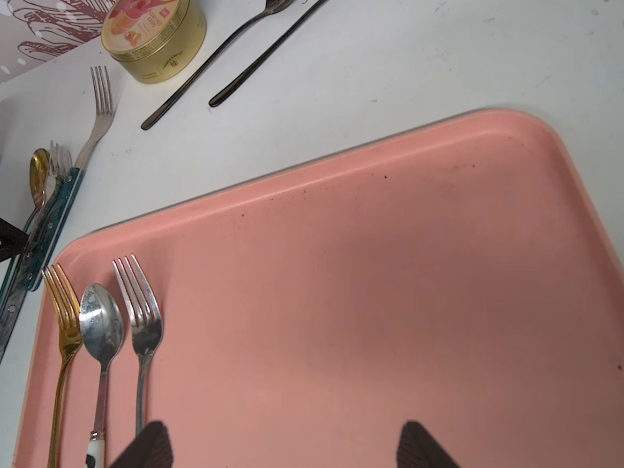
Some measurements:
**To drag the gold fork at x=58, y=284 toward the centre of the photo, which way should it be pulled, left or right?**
right

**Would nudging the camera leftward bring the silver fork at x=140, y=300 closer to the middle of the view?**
yes

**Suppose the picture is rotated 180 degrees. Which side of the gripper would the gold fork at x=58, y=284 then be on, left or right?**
right

